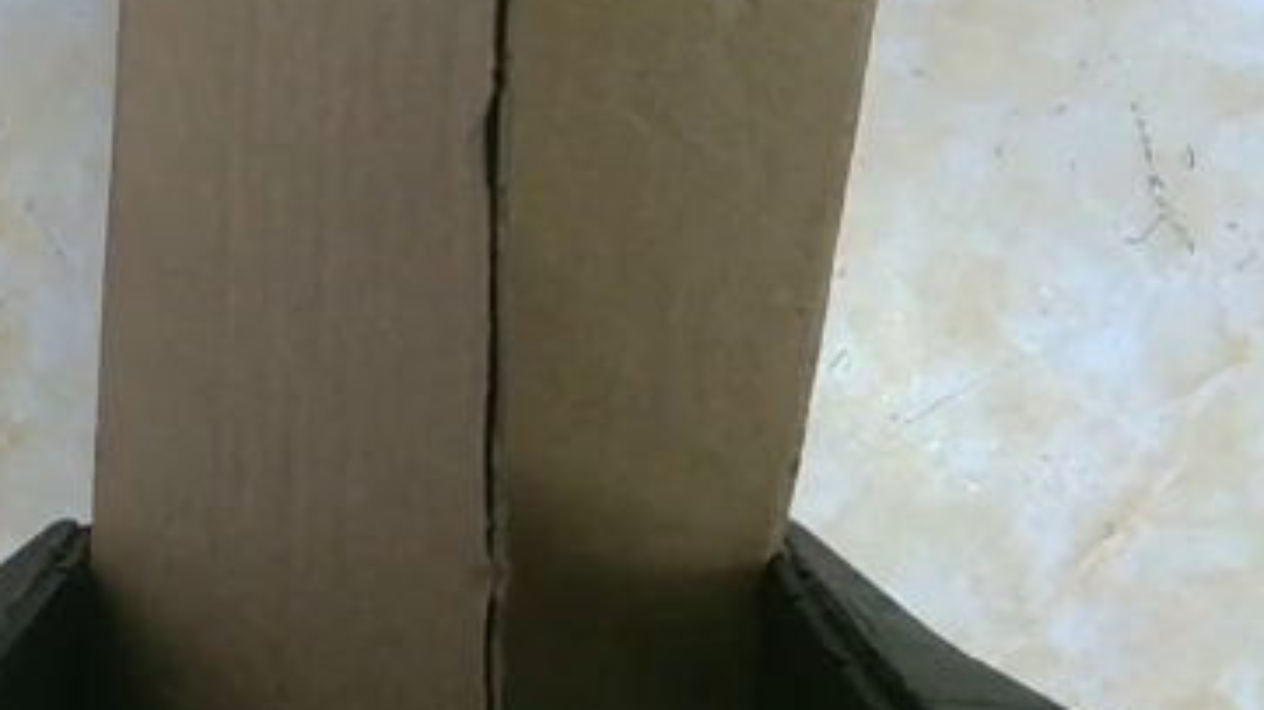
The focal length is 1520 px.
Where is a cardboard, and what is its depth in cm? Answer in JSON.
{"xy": [428, 403], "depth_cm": 10.3}
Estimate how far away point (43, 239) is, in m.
0.314
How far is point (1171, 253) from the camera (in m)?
0.297
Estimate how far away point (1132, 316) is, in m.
0.300
